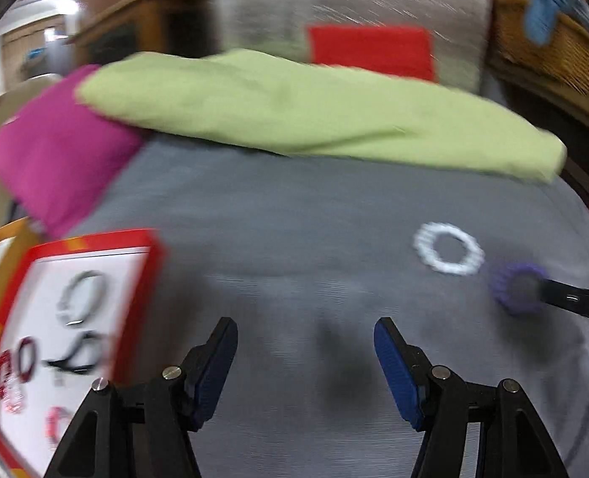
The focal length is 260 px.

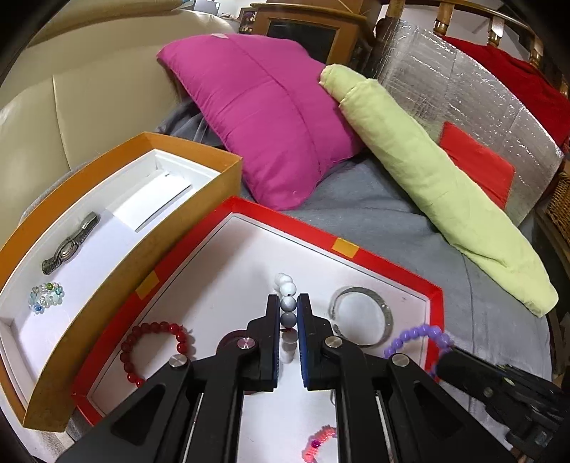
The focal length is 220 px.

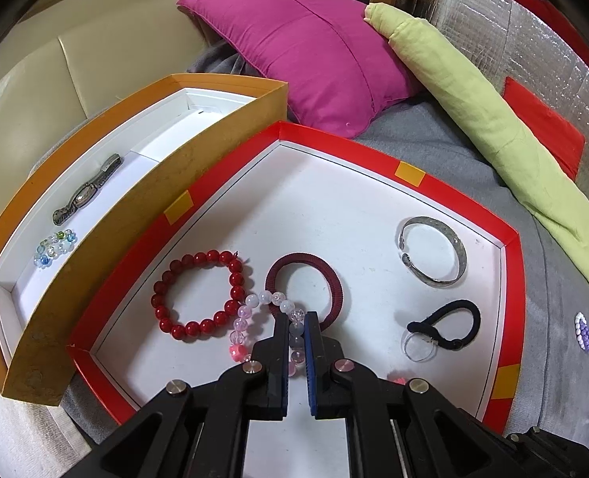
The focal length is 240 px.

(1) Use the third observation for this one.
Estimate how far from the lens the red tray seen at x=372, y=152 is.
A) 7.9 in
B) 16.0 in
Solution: A
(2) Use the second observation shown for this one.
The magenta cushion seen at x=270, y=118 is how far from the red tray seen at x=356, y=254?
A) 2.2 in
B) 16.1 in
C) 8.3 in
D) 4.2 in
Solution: C
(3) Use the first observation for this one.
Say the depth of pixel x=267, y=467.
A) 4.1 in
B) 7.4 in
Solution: A
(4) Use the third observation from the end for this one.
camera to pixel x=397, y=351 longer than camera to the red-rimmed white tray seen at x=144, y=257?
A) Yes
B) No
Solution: B
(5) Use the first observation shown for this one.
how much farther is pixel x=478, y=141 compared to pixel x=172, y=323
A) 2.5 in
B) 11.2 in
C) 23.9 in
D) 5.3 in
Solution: D
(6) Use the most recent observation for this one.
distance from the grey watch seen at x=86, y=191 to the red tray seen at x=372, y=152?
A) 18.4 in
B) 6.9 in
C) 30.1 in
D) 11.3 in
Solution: D
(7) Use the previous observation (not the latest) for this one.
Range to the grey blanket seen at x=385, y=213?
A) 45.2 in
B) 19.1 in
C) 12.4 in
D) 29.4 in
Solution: C
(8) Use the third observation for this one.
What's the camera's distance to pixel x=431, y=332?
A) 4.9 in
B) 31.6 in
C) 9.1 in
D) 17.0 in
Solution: A
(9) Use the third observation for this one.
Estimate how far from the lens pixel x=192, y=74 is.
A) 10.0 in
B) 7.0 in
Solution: A
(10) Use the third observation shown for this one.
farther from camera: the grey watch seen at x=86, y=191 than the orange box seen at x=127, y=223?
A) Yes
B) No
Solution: A
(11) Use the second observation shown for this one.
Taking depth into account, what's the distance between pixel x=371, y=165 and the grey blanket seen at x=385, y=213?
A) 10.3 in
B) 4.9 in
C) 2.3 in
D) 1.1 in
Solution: B
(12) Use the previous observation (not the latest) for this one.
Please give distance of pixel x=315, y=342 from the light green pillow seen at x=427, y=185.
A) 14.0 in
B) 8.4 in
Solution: A
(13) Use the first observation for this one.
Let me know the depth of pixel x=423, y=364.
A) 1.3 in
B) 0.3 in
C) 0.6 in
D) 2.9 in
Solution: D
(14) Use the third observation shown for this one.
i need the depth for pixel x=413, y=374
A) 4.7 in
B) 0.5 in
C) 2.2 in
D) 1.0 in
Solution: A
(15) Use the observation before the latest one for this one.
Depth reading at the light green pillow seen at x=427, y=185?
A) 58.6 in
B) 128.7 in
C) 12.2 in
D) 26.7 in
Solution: C
